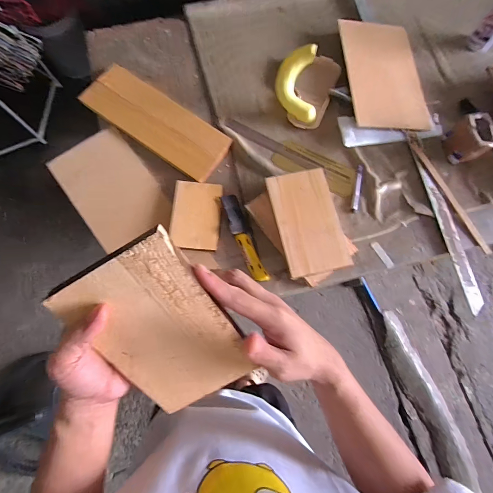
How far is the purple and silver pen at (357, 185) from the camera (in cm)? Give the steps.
Edges: (361, 164), (353, 212)
Physical size parallel to the image plane ≈ 12.5 cm
Size in the image = √((361 − 353)² + (212 − 164)²) = 49 px
Focal length ≈ 300 px
Depth = focal length × physical size / size in the image = 300 × 12.5 / 49 = 76.5 cm
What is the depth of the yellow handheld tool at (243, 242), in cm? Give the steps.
Edges: (227, 195), (261, 281)
Physical size parallel to the image plane ≈ 22.7 cm
Size in the image = √((261 − 227)² + (281 − 195)²) = 92 px
Depth = focal length × physical size / size in the image = 300 × 22.7 / 92 = 74.0 cm
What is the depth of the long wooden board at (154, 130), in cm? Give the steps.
Edges: (94, 81), (219, 165)
Physical size parallel to the image plane ≈ 39.2 cm
Size in the image = √((219 − 94)² + (165 − 81)²) = 151 px
Depth = focal length × physical size / size in the image = 300 × 39.2 / 151 = 77.9 cm
